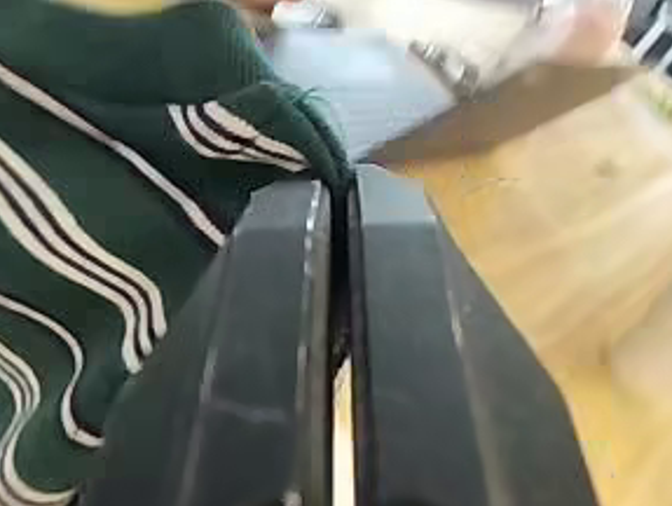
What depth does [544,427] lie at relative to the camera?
0.207ft

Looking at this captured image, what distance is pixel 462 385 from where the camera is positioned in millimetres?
64

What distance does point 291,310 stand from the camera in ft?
0.226

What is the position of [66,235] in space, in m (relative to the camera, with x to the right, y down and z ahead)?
(-0.051, -0.003, 0.134)

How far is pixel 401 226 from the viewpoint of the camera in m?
0.080

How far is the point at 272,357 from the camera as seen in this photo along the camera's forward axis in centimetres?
6.6

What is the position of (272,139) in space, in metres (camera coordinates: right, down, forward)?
(-0.009, -0.017, 0.103)

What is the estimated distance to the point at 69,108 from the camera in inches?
4.98

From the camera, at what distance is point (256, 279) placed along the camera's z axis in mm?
72

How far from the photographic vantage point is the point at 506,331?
0.227 ft

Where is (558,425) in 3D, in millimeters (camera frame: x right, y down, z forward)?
(19, 15, 64)

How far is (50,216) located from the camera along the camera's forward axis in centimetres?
13.5
